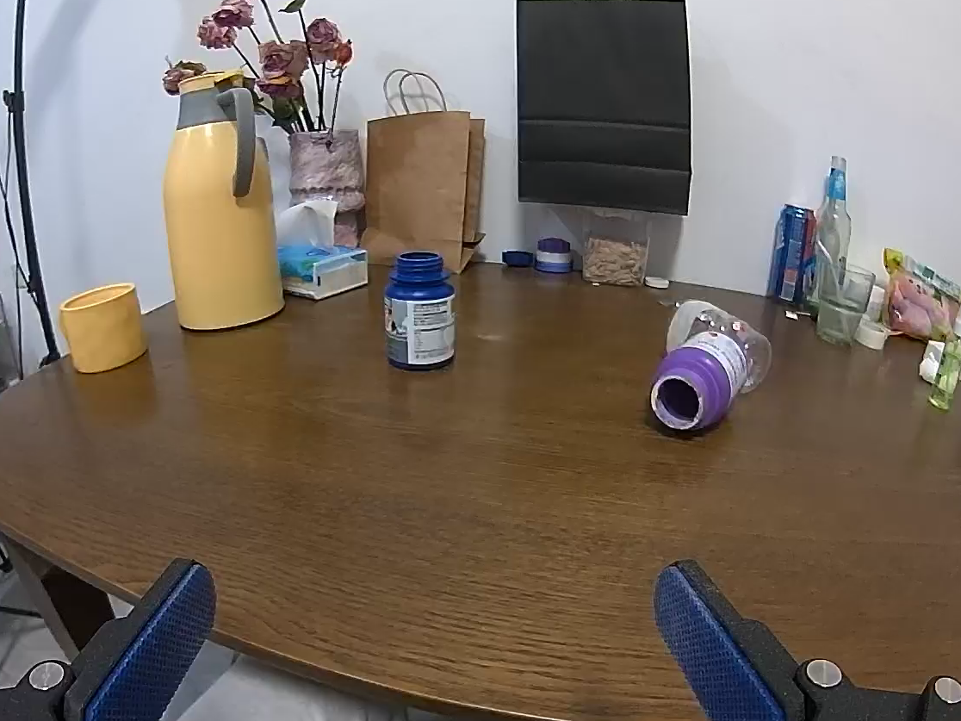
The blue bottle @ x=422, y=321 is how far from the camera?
Roughly 459 millimetres

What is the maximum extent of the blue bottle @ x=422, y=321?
Roughly 105 millimetres

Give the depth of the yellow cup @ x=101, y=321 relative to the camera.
Roughly 481 millimetres

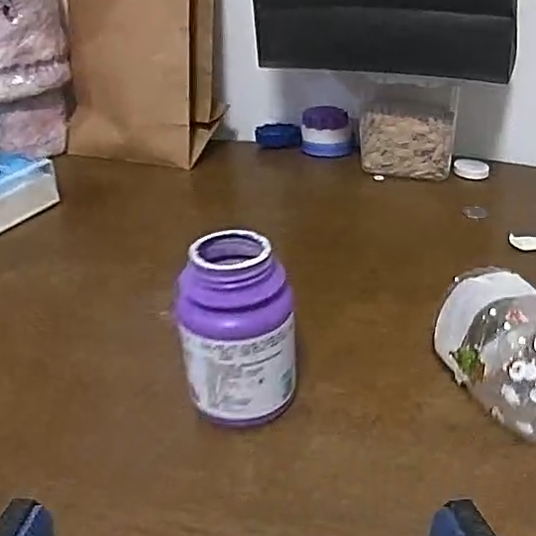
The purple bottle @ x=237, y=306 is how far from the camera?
Roughly 304 millimetres

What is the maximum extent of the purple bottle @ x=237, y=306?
Roughly 110 millimetres

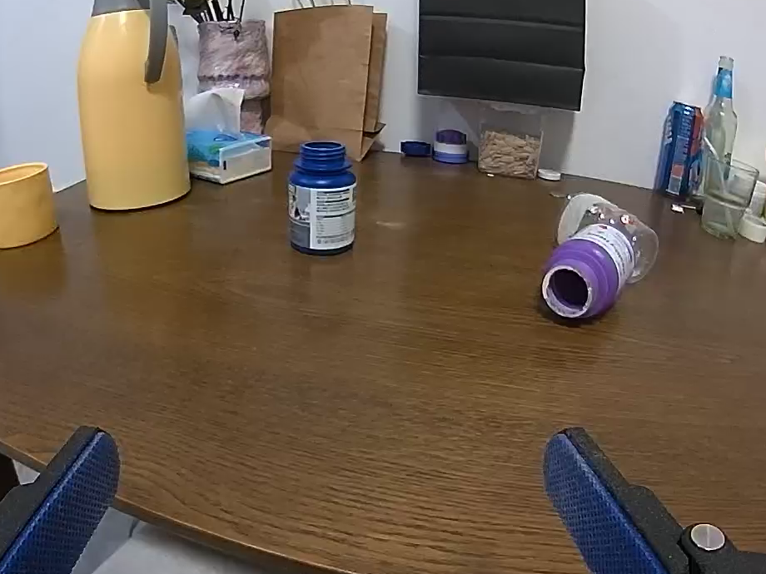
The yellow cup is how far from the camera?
Roughly 484 millimetres

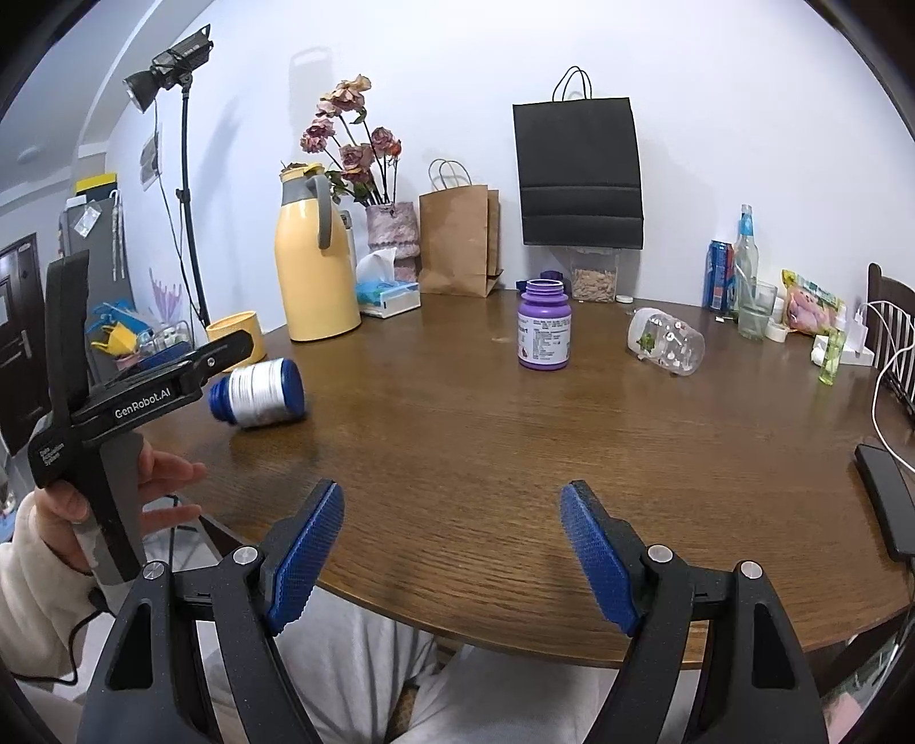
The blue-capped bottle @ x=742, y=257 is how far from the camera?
Roughly 558 millimetres

